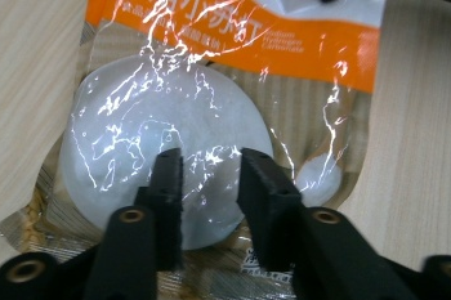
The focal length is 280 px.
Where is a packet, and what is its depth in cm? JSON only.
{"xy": [246, 72], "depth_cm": 14.4}
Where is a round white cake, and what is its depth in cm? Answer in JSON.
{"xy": [157, 104], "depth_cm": 11.1}
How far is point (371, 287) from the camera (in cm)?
4.8
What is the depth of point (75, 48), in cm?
17.2
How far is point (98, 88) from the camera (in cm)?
10.8
